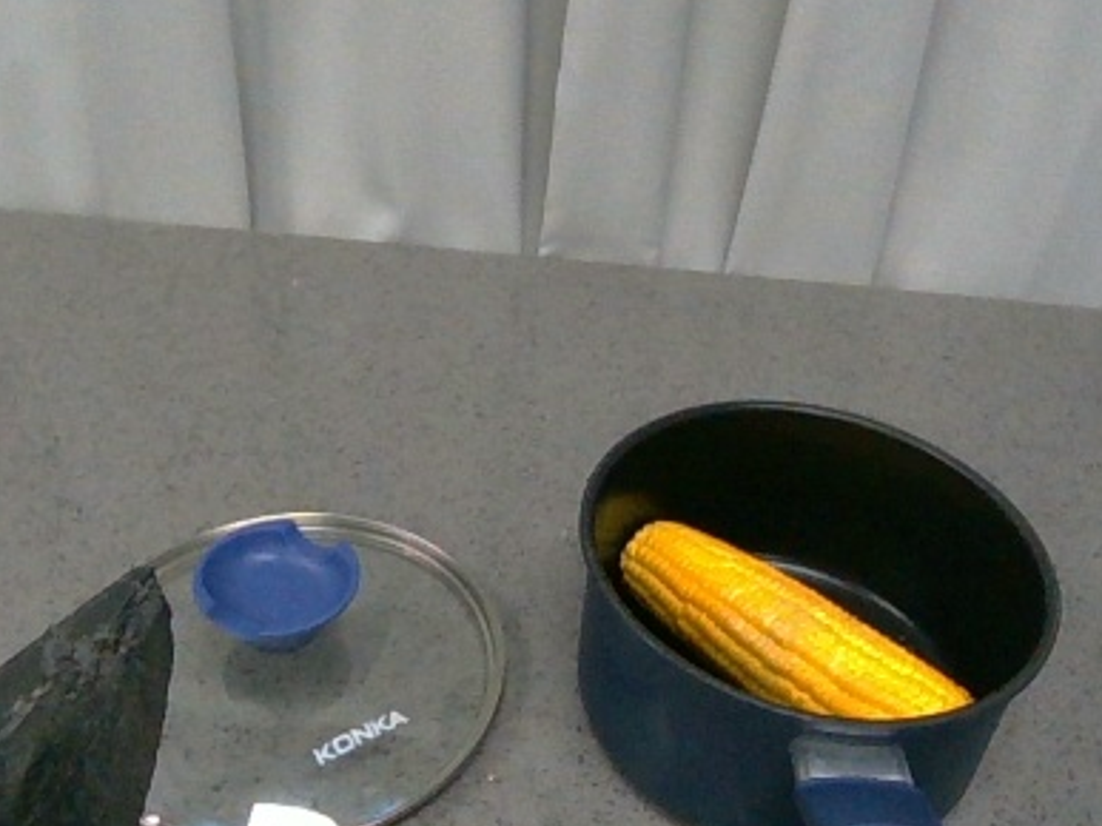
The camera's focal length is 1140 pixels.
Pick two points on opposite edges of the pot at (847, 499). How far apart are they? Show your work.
Real size ≈ 13.6 cm
Opposite edges: (589, 715), (986, 745)
Size in the image = sqrt((986 - 589)^2 + (745 - 715)^2) = 398 px
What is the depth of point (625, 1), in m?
0.643
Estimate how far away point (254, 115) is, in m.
0.735
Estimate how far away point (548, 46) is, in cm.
69.1
